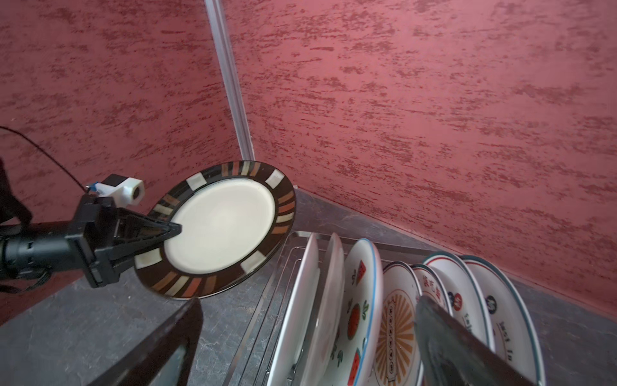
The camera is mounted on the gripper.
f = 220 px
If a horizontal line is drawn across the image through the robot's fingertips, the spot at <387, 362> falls below it.
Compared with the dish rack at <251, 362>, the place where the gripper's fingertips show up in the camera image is higher.
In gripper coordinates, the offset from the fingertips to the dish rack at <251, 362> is 8.4cm left, 30.8cm down and 13.4cm forward.
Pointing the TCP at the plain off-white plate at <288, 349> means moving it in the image down.
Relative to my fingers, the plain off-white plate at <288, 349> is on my left.
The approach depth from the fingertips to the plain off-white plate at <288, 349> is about 6.3cm.
